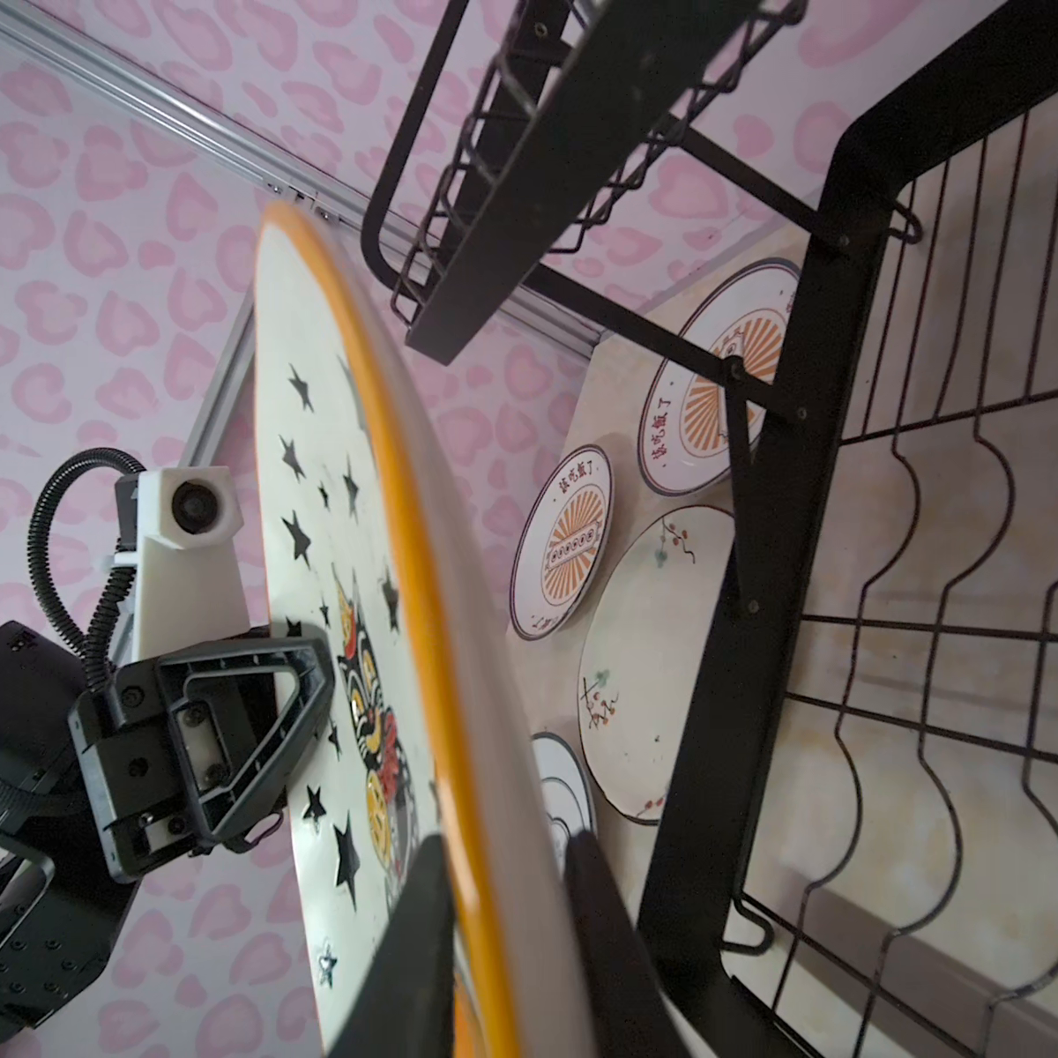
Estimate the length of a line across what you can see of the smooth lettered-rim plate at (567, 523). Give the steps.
Real size ≈ 19.8 cm
Opposite edges: (533, 639), (590, 445)
Apparent size = √((590 − 533)² + (639 − 445)²) = 202 px
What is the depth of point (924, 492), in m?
0.283
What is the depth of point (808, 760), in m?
0.295
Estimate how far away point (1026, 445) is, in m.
0.244
